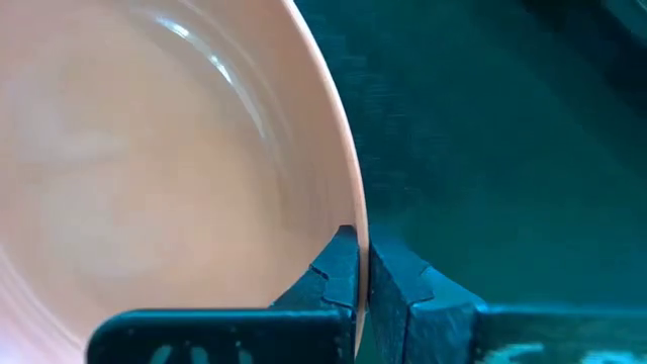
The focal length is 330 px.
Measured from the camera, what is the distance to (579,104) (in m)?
0.122

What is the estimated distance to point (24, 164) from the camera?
0.472ft

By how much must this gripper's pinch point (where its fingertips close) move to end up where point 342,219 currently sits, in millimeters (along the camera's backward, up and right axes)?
(-4, 6, -6)

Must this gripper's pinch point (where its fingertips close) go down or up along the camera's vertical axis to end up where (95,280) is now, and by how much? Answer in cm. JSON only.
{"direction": "down", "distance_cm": 2.8}

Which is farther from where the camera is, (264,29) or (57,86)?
(57,86)

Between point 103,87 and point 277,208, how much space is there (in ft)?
0.294

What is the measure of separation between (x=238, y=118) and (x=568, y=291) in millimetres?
158

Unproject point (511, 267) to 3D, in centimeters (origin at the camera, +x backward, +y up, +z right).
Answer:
(-14.2, -3.7, 7.9)

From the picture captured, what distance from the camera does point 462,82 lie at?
128mm

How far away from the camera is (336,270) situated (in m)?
0.072

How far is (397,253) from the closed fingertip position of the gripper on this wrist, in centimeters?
2.8

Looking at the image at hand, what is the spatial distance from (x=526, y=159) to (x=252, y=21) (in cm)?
11.5

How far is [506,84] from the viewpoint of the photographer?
0.125 meters

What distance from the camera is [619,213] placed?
0.423 feet

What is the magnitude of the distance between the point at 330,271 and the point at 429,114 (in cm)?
8.7

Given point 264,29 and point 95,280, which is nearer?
point 264,29

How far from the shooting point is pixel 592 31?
4.45 inches

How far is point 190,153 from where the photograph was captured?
0.138m

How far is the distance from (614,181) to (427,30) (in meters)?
0.093

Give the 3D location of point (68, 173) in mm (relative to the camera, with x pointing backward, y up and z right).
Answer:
(-146, 4, -118)

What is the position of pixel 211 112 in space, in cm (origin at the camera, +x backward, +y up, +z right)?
(-13.3, 2.9, -4.8)

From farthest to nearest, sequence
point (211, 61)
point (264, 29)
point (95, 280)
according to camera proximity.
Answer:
1. point (95, 280)
2. point (211, 61)
3. point (264, 29)

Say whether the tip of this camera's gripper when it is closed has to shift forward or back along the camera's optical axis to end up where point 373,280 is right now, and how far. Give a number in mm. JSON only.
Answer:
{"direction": "back", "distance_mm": 24}

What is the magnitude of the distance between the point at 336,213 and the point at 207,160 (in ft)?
0.202

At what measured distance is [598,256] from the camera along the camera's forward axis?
134 mm

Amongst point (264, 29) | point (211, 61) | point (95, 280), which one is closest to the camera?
point (264, 29)

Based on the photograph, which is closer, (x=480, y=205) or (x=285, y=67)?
(x=285, y=67)
